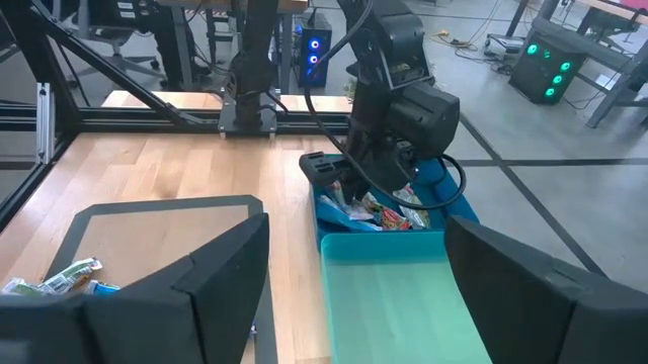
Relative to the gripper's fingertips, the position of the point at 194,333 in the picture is lower.
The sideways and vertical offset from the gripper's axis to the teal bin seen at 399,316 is 92 millimetres right and 277 millimetres down.
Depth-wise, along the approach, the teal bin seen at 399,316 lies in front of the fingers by 253 millimetres.
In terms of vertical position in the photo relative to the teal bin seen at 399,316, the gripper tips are further up.
